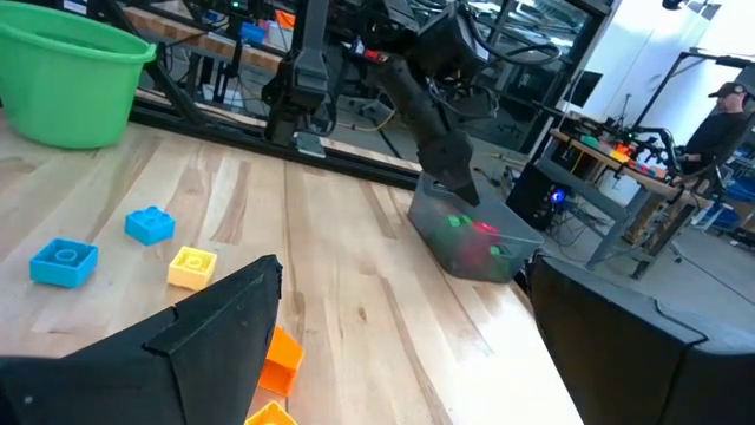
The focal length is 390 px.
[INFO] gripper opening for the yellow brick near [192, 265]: 0.036m.
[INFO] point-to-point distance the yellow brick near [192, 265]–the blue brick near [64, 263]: 0.092m.
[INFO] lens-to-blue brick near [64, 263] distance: 0.294m.
